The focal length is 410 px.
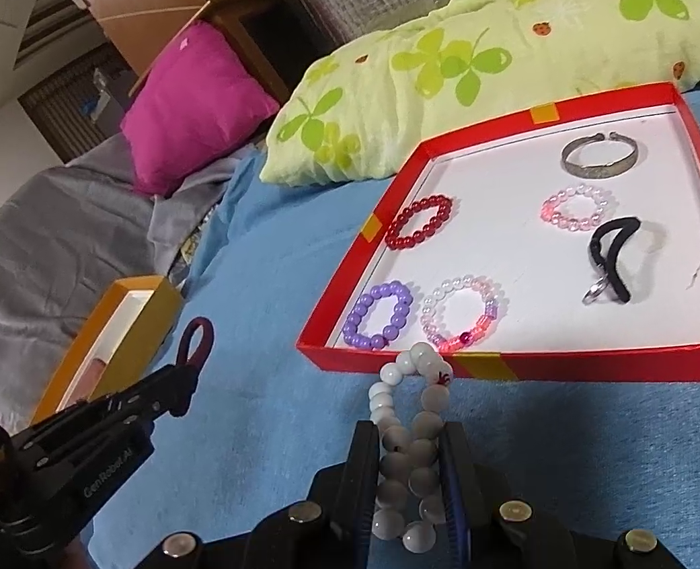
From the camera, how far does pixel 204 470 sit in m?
0.296

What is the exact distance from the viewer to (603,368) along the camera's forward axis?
151mm

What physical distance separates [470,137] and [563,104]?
0.102 metres

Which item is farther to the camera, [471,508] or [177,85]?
[177,85]

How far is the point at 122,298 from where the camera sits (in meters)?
0.687

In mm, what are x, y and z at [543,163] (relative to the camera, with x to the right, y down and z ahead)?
(156, -104, 304)

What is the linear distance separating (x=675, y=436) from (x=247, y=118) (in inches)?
35.01

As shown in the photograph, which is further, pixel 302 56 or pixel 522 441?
pixel 302 56

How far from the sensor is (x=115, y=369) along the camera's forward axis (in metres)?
0.513

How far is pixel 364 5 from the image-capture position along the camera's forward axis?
35.83 inches

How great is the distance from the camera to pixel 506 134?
36.1cm

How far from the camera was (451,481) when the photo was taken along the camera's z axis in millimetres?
84

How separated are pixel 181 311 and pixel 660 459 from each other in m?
0.607

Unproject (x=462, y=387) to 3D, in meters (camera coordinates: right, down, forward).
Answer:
(0.059, 0.055, 0.209)

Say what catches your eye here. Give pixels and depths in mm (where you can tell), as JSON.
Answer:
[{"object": "shallow red cardboard tray", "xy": [531, 366], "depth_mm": 173}, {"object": "white round-bead stretch bracelet", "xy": [411, 423]}]

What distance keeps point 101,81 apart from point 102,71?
0.390 ft

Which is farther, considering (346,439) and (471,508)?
(346,439)

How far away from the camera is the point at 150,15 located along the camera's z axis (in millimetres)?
871
